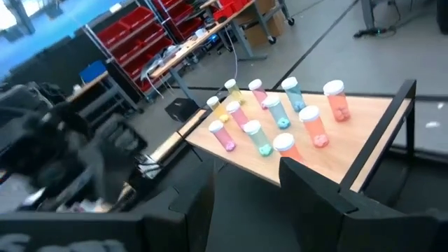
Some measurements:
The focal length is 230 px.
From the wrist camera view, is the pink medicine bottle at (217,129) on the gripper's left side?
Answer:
Yep
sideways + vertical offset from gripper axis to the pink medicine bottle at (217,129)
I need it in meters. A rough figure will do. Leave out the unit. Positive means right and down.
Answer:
[-0.03, 0.09]
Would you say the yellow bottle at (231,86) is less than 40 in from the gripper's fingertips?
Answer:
Yep
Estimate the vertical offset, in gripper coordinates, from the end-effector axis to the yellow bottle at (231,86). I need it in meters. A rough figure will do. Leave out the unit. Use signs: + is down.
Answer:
0.04
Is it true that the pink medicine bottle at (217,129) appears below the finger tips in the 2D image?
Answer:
Nope
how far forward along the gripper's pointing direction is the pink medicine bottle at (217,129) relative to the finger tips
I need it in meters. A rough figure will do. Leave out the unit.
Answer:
0.29
